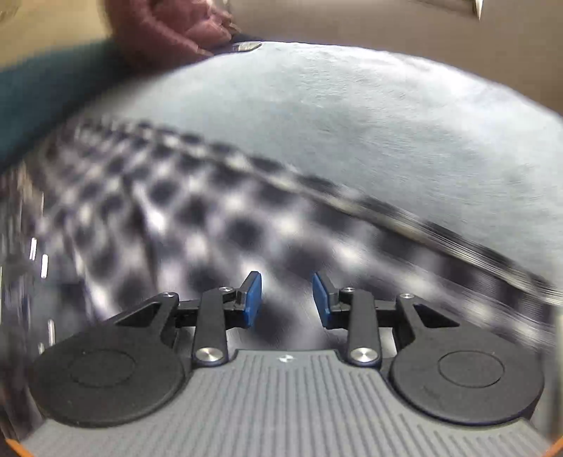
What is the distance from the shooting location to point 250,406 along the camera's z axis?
47 mm

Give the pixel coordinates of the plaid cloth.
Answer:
(197, 231)

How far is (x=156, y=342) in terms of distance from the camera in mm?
63

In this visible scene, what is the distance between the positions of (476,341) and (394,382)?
3.2 centimetres

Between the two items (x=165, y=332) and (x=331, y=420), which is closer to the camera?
(x=331, y=420)

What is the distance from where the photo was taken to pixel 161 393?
0.045 metres

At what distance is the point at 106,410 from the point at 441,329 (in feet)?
0.301

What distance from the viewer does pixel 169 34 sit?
0.550m

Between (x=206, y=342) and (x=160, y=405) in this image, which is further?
(x=206, y=342)

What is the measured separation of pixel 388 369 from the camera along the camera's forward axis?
0.058 m

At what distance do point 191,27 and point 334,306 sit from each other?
925 mm

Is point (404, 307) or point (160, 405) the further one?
point (404, 307)

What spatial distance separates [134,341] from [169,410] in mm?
27

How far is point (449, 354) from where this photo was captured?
0.184 feet

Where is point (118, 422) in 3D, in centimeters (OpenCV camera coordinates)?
(-3.4, 3.7, 3.5)

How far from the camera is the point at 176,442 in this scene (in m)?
0.035

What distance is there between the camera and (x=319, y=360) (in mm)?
62

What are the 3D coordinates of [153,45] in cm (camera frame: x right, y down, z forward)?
(-40.1, -58.8, 54.3)
